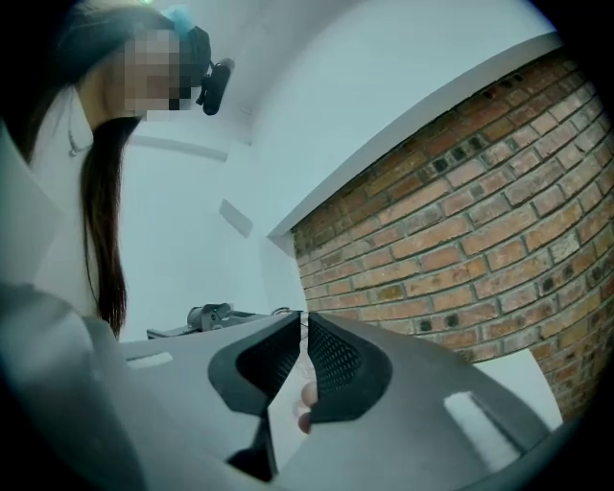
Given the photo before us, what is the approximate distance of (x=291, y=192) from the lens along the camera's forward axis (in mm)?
593

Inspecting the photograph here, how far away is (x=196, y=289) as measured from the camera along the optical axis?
523 millimetres

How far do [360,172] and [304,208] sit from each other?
263 millimetres

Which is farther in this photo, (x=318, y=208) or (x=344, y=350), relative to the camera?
(x=318, y=208)

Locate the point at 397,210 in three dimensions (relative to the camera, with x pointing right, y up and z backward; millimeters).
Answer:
(288, 104, -420)

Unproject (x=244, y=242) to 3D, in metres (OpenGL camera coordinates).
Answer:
(-0.337, 0.003, -0.725)

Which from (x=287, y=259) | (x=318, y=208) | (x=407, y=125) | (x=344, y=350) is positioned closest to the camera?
(x=344, y=350)

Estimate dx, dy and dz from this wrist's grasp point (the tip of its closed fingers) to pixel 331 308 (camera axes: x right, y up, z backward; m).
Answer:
(0.108, -0.233, -0.489)

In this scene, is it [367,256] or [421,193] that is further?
[367,256]

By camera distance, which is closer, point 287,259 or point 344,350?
point 344,350

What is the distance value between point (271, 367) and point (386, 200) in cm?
52.5

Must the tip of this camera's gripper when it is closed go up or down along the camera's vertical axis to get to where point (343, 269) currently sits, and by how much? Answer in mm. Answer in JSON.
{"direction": "down", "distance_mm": 56}

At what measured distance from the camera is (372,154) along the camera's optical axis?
410mm

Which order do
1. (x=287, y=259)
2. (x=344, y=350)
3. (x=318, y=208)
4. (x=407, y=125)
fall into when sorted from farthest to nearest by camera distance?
(x=287, y=259) → (x=318, y=208) → (x=407, y=125) → (x=344, y=350)

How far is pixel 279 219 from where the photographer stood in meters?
0.651

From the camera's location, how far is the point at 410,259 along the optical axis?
38.1cm

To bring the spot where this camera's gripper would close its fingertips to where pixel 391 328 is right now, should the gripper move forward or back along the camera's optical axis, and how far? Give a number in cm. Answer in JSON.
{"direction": "forward", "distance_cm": 28.5}

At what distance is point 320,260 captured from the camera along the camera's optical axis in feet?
2.183

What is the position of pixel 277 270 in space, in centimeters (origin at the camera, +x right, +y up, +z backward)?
(-15.9, -14.8, -73.8)

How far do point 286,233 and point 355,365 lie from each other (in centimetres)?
81.4

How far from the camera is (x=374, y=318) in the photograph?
1.451 feet

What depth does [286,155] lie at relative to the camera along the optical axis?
0.642 m

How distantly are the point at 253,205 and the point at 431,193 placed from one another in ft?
2.766

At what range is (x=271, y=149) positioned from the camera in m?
0.773

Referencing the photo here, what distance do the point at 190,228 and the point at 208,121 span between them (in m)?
1.020

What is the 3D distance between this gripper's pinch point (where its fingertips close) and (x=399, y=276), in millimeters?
415

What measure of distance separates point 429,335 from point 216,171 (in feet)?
4.186
